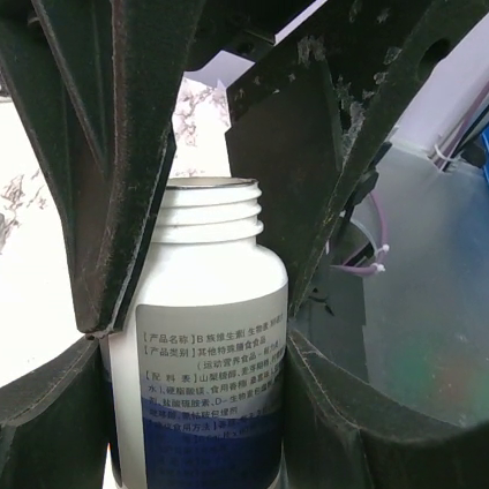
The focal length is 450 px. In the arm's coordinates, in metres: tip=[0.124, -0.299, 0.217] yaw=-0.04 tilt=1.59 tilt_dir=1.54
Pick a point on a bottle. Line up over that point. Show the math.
Bottle: at (197, 378)
Spot straight below the gripper: (198, 336)
Error right in the image ≈ -0.008 m
Error up in the image ≈ -0.033 m
Image right, in the arm's axes = (cos(yaw), sin(yaw)) = (cos(-0.04), sin(-0.04)) = (0.999, -0.040)
Image up, in the arm's axes = (-sin(yaw), cos(yaw)) = (0.040, 0.999)
Move = error right * image right + error up * image up = -0.008 * (0.999, -0.040) + (-0.033) * (0.040, 0.999) = (-0.009, -0.033) m
New position = tip + move = (0.124, -0.299) + (-0.009, -0.033) = (0.115, -0.332) m
Distance to move = sqrt((-0.009)^2 + (-0.033)^2) = 0.034 m
Already lined up (within 0.02 m)? 0.034 >= 0.02, so no
